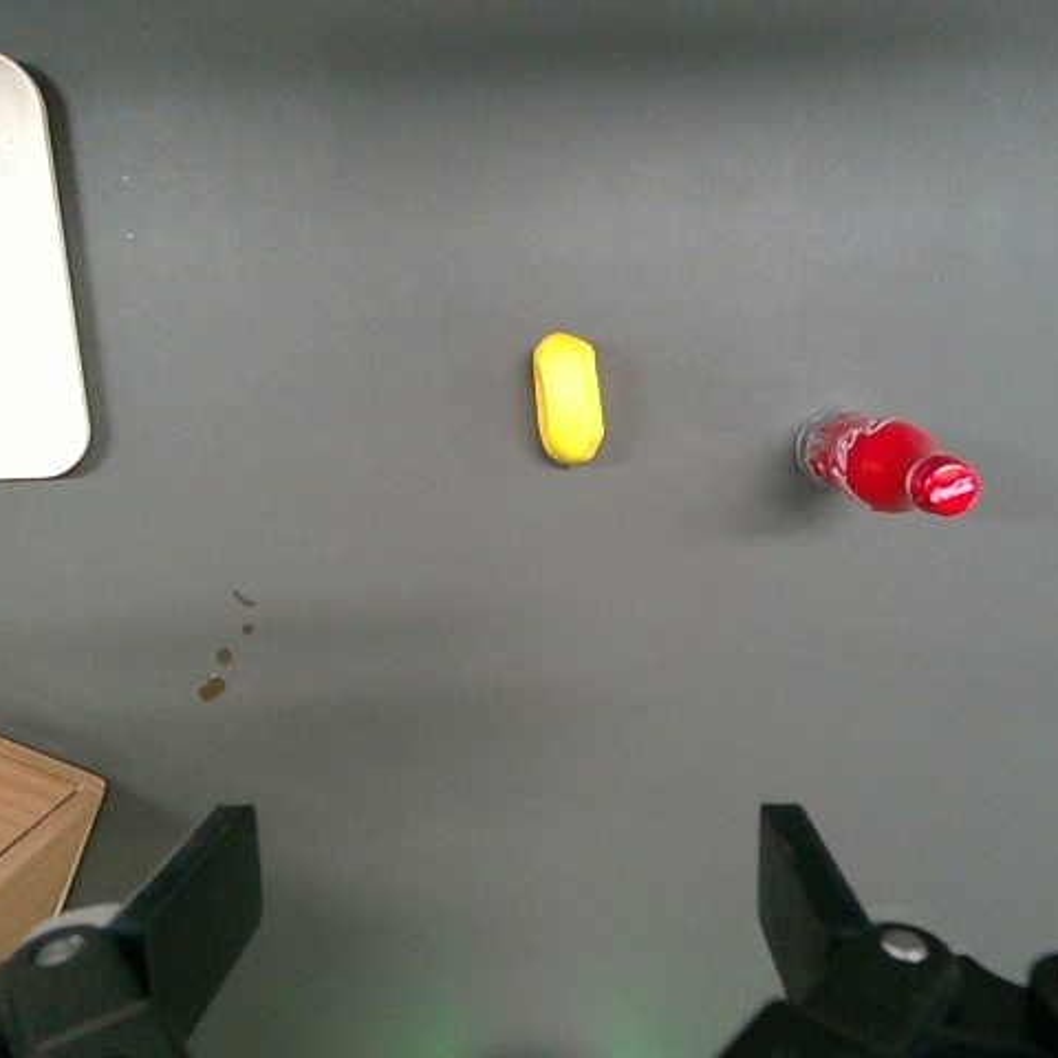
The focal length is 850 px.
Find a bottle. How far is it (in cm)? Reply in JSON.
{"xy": [882, 461], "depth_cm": 44.2}
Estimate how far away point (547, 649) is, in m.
0.605
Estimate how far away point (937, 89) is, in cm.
53.3
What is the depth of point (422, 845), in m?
0.635
